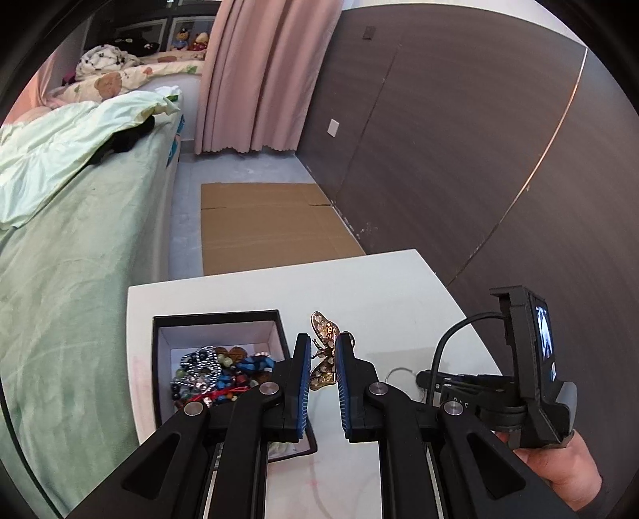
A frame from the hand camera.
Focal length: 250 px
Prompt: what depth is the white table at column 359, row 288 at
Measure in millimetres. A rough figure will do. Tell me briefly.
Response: Roughly 319 mm from the viewpoint.

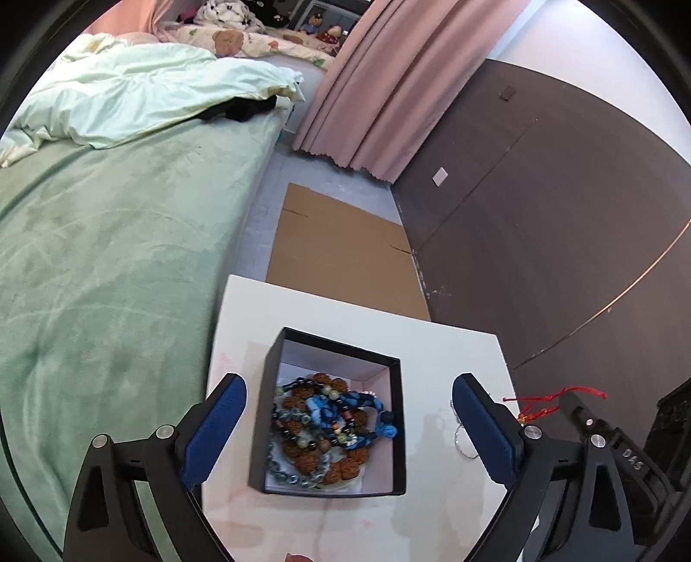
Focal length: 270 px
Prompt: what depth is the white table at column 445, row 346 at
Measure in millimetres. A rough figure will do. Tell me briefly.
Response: Roughly 350 mm from the viewpoint.

